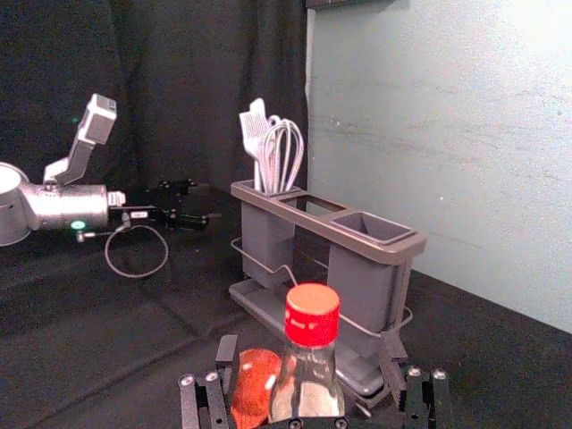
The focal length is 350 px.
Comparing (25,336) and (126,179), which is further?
(126,179)

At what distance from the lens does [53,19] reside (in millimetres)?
680

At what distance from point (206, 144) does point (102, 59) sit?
305mm

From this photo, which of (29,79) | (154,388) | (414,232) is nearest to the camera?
(414,232)

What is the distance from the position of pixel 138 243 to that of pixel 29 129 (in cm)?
37.0

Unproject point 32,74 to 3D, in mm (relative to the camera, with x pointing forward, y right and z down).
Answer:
(690, -501, -279)

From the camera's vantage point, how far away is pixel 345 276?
32.1 centimetres

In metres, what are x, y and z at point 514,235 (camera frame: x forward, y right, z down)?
(0.720, 0.473, 0.042)

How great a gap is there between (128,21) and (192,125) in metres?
0.264

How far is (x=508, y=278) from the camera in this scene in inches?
29.51

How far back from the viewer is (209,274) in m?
0.538

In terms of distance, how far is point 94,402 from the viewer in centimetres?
32.6

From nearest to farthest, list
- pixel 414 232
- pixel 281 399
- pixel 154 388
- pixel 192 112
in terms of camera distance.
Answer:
1. pixel 281 399
2. pixel 414 232
3. pixel 154 388
4. pixel 192 112

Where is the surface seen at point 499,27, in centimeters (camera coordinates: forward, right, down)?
(64.7, 39.7, -34.9)

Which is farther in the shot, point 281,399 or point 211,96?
point 211,96

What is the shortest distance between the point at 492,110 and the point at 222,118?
2.055ft

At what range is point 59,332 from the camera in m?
0.411

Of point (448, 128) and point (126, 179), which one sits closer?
point (448, 128)

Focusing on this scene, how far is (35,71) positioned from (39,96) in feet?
0.154

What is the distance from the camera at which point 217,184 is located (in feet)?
3.274

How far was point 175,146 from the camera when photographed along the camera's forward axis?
910 mm

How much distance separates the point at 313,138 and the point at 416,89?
34.7 cm

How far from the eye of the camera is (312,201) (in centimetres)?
38.8
